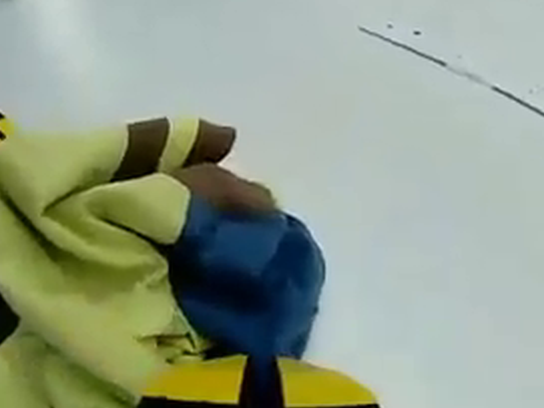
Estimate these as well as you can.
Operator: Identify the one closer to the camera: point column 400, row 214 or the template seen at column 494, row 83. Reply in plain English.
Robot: Comparing point column 400, row 214 and the template seen at column 494, row 83, the smaller distance from the camera belongs to point column 400, row 214.
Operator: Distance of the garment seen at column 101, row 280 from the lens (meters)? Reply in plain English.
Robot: In this image, the depth of the garment seen at column 101, row 280 is roughly 0.129 meters.
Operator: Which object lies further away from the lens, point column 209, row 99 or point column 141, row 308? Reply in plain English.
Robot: Between point column 209, row 99 and point column 141, row 308, the greater distance from the camera belongs to point column 209, row 99.
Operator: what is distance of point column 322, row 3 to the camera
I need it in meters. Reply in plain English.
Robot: The depth at point column 322, row 3 is 0.524 meters.
